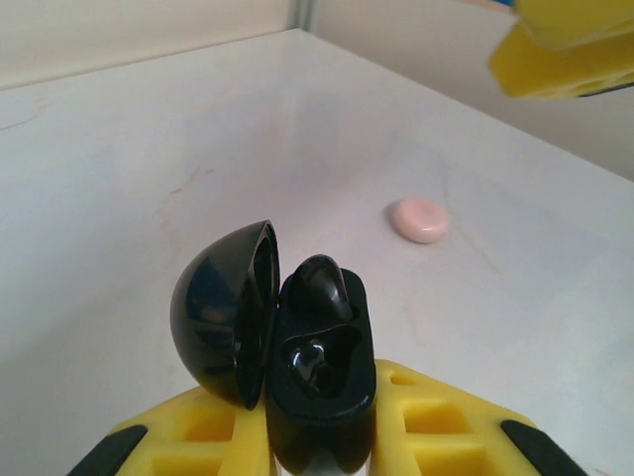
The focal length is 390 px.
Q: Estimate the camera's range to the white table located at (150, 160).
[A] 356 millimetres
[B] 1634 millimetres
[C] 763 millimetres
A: A
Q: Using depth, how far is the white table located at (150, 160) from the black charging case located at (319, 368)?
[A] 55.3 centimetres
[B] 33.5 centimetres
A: B
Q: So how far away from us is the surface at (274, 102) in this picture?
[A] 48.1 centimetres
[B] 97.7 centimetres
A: A
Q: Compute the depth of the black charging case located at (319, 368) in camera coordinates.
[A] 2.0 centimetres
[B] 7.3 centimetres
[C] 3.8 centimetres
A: B
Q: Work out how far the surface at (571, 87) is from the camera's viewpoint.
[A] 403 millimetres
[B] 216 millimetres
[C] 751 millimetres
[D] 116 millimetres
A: D
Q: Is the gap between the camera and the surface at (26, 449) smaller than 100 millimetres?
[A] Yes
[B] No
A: B
